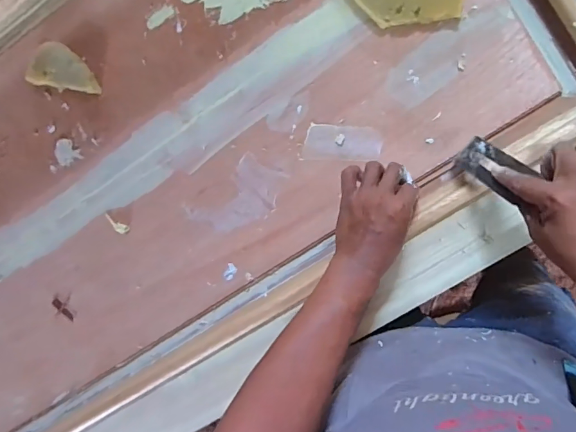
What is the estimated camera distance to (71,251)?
2.254 feet

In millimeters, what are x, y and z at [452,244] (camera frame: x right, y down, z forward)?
(220, 38, 561)

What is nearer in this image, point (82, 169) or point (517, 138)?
point (517, 138)

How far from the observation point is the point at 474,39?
1.717ft

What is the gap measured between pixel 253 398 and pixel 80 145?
18.09 inches

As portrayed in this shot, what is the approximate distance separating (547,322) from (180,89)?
604mm

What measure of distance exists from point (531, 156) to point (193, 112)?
44.9 cm

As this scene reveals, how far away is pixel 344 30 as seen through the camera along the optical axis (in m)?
0.555

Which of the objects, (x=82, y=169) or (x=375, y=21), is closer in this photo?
(x=375, y=21)

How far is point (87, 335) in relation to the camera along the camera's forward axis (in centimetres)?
70.5

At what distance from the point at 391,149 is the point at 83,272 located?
48.9cm

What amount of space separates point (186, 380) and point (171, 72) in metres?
0.468

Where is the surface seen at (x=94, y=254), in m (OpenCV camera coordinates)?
(-0.282, 0.055, 0.672)

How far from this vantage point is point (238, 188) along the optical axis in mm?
620

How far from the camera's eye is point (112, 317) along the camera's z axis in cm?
68.9

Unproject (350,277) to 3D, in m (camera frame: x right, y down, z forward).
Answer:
(0.072, 0.069, 0.491)

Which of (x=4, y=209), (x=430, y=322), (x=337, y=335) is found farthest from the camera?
(x=4, y=209)

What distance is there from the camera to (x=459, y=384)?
1.316 feet

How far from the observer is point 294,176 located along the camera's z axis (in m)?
0.599

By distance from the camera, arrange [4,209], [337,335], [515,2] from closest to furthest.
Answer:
[337,335] → [515,2] → [4,209]

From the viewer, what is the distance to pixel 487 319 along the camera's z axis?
0.594 m

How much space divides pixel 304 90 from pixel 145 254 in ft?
1.077

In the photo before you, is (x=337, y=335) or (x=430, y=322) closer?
(x=337, y=335)
